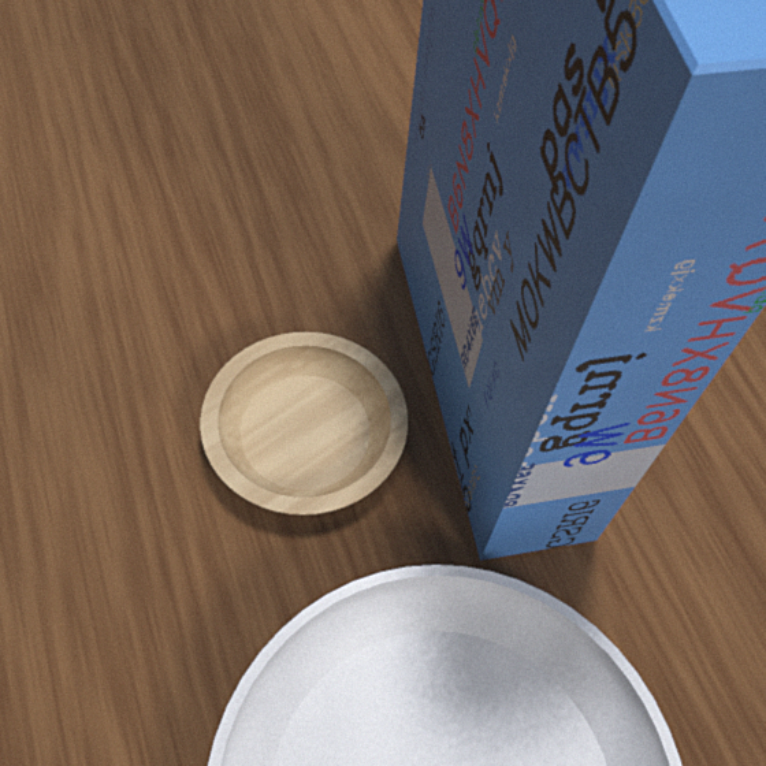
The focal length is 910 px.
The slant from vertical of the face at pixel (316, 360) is 38°.
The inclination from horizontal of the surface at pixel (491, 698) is 0°.
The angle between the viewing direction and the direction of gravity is 31°.
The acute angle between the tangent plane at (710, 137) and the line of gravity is 0°.
